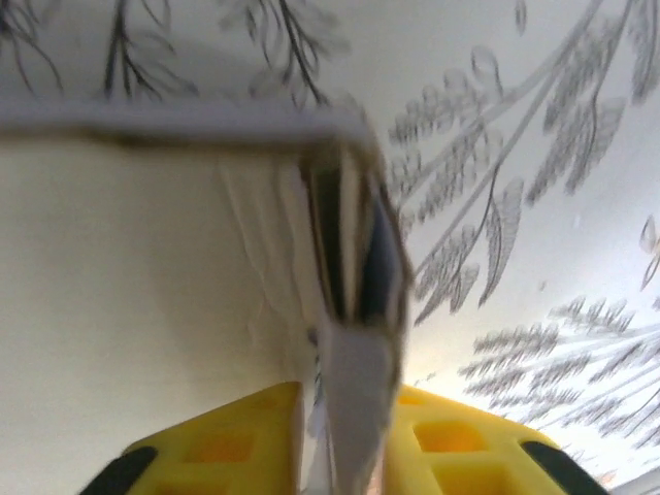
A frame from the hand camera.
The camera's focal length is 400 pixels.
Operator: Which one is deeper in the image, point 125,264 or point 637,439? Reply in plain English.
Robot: The farther one is point 637,439.
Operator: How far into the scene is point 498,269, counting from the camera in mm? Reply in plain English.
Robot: Its depth is about 78 mm.
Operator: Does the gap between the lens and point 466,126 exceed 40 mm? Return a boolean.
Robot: True
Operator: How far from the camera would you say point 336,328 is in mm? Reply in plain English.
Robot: Approximately 76 mm.
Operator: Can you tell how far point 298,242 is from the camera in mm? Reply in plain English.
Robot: It's 70 mm away.
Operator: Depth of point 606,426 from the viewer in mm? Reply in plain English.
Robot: The depth is 128 mm.
